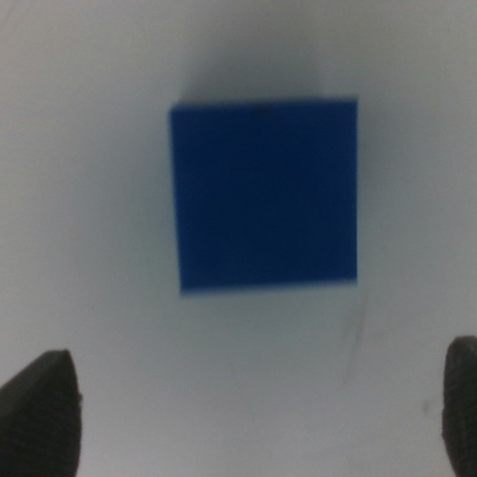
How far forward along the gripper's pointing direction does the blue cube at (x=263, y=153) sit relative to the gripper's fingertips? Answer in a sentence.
The axial distance from the jaws to the blue cube at (x=263, y=153) is 2.3in.
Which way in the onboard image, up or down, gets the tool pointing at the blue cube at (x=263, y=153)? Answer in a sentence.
For pointing at the blue cube at (x=263, y=153), the required shift in the wrist image is up.
